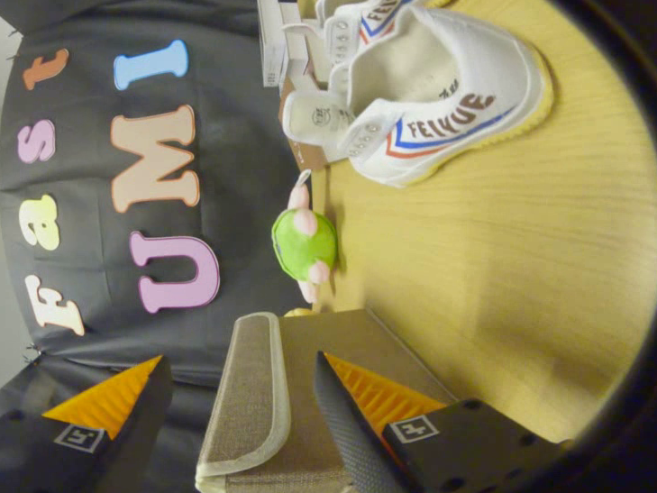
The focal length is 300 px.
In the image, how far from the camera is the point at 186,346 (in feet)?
3.182

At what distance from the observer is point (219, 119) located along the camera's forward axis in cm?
81.2

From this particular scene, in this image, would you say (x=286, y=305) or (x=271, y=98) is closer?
(x=271, y=98)

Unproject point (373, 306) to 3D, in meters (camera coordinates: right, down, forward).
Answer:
(0.064, 0.091, 0.389)

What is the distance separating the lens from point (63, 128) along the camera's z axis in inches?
27.18

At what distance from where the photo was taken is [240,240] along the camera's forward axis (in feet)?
3.009

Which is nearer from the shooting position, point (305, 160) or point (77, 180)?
point (305, 160)

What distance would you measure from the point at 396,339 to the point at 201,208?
780 mm

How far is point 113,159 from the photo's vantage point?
77.1 cm

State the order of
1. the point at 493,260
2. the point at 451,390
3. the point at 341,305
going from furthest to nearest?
the point at 341,305 > the point at 451,390 > the point at 493,260

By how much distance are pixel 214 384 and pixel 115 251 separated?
2.345 ft

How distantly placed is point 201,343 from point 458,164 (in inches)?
42.20

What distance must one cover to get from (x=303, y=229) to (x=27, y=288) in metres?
1.347

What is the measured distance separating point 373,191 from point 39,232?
4.135ft

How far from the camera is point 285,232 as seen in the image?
1.644 ft

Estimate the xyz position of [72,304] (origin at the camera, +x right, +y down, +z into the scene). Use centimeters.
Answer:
(-102.4, 28.8, 85.4)

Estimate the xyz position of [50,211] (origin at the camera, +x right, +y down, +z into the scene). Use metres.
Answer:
(-1.043, -0.164, 0.755)

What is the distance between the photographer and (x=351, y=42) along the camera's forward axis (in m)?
0.207

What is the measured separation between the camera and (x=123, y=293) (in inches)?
34.83

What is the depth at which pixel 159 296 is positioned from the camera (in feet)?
2.990

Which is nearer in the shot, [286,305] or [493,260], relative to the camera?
[493,260]

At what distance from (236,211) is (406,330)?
738 millimetres

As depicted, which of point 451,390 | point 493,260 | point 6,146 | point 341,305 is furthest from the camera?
point 6,146
